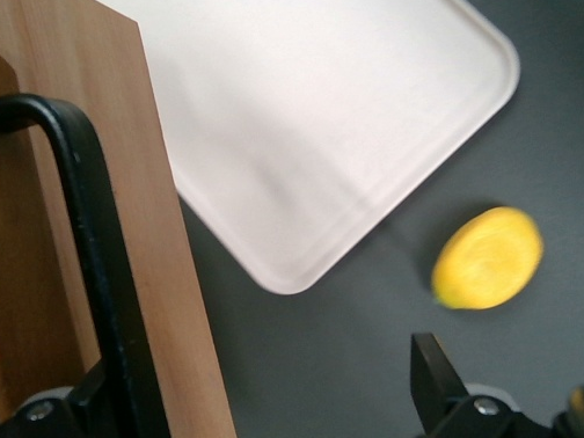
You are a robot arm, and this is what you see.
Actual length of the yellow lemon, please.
84 mm
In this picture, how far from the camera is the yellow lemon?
295 mm
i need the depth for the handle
115 mm
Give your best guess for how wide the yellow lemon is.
55 mm
